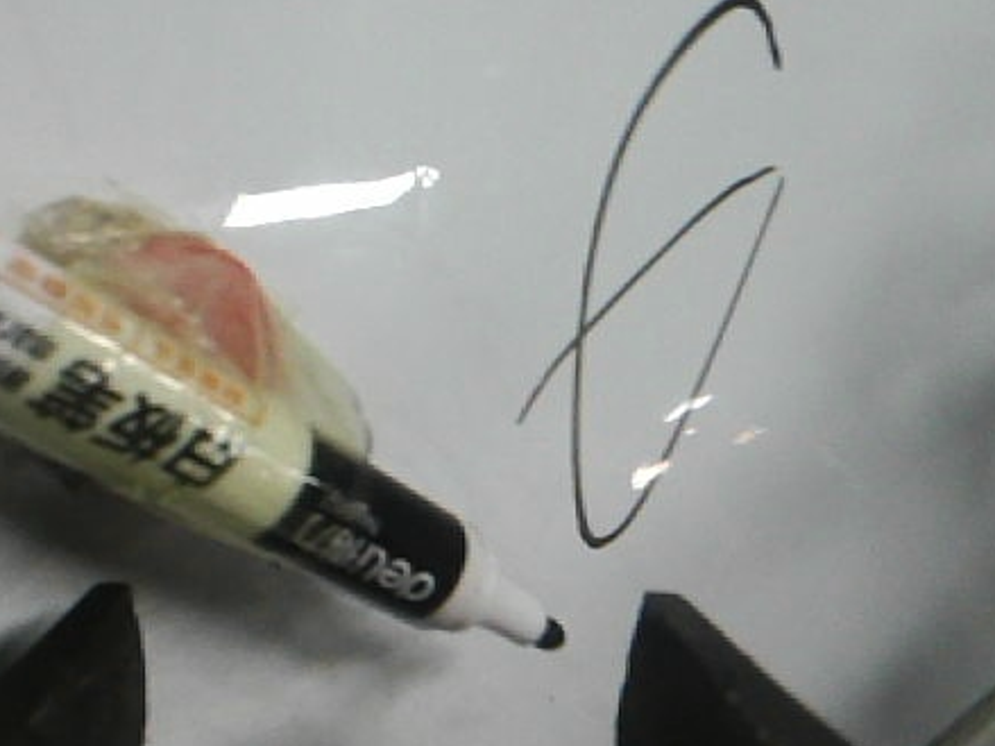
1. In this wrist-cam shot, is the marker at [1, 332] on the left or the right side of the fingers?
Going by the photo, left.
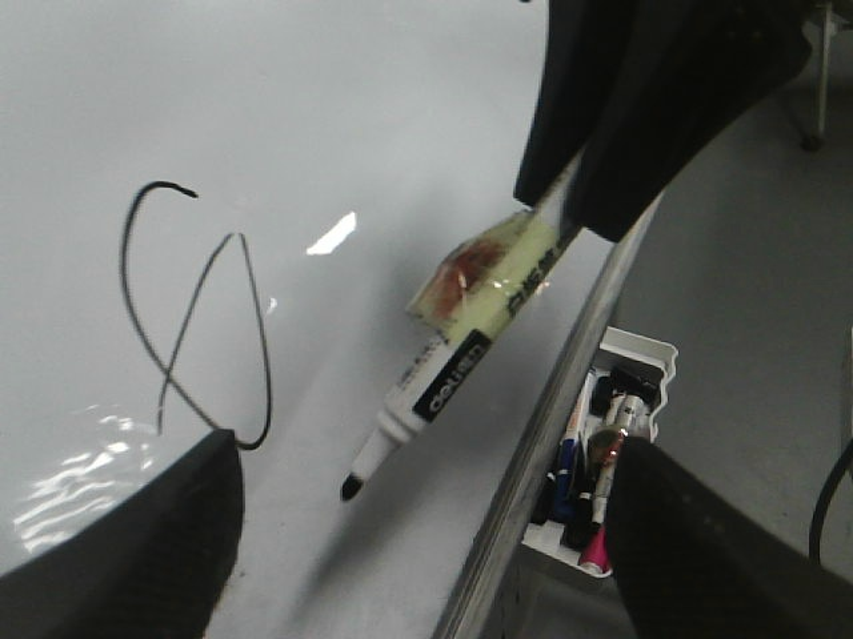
2. In this wrist-cam shot, is the marker at [511, 258] on the left or the right side of the fingers?
Going by the photo, right.
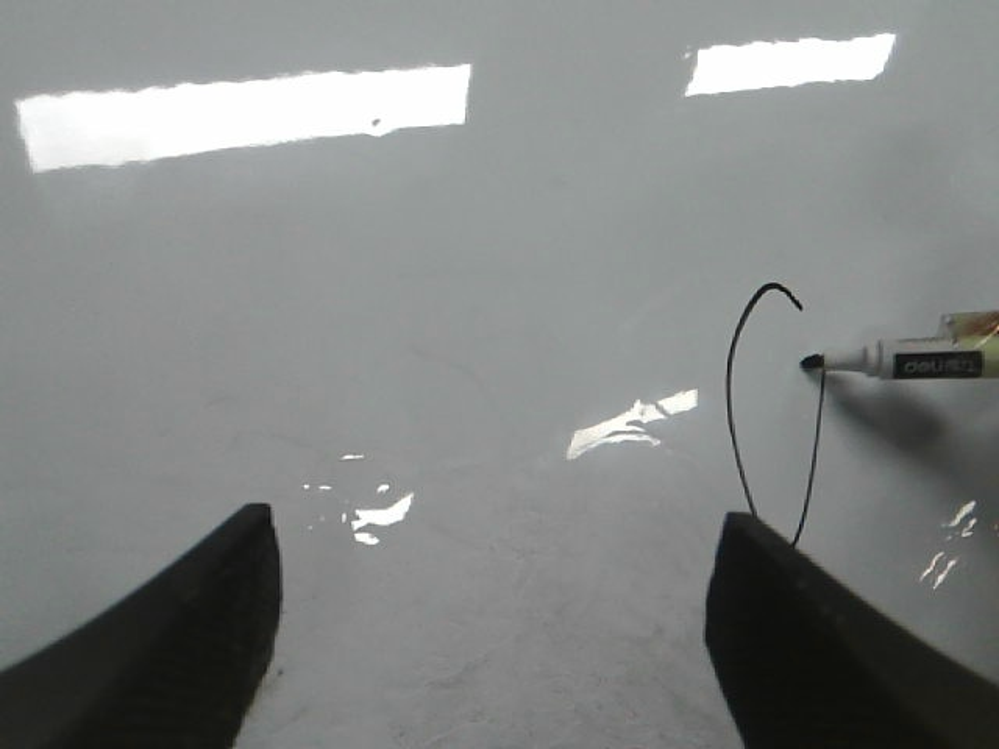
3. In this wrist-cam shot, is the marker on the left or the right side of the fingers?
Going by the photo, right.
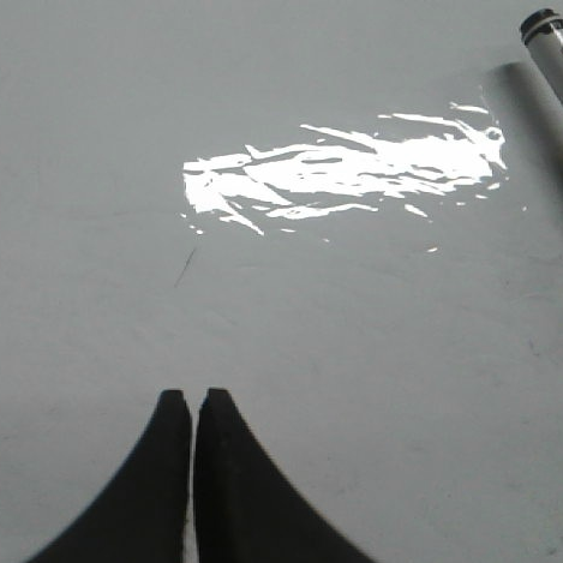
4. In this wrist-cam shot, is the marker on the left or the right side of the fingers?
Going by the photo, right.
